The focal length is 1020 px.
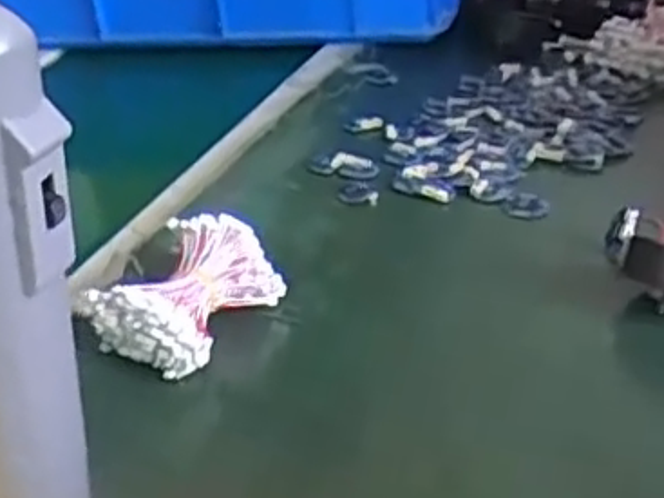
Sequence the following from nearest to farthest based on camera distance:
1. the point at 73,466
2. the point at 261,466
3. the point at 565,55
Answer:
the point at 73,466
the point at 261,466
the point at 565,55

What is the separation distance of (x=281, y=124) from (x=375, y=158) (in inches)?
3.44

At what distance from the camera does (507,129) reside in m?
0.81

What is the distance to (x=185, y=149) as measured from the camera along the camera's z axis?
1170 mm

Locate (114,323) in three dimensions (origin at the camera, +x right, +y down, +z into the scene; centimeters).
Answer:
(-11.5, 4.0, 54.0)

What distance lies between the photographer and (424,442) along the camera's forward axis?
1.629 feet

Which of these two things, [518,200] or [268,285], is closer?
[268,285]

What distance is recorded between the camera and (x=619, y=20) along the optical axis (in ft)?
3.02

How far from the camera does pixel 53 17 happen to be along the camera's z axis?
1.06 meters

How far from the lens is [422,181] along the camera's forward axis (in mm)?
727

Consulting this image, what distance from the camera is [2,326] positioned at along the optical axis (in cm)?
24.4

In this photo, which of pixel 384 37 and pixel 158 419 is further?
pixel 384 37

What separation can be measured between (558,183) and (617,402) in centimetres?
24.7

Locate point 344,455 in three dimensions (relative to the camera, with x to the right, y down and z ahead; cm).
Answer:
(0.6, 9.8, 49.2)

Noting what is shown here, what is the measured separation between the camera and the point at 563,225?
2.166 ft

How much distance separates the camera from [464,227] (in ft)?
2.20

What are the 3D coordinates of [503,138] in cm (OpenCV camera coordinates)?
(13.1, -8.4, 79.1)

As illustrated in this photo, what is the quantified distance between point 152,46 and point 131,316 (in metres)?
0.59

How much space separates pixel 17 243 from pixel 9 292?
14mm

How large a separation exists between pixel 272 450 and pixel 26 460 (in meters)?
0.25

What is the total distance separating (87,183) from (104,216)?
5.1 centimetres

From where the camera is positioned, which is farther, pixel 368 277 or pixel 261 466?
pixel 368 277

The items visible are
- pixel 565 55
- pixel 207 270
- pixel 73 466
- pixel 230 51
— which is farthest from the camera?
pixel 230 51
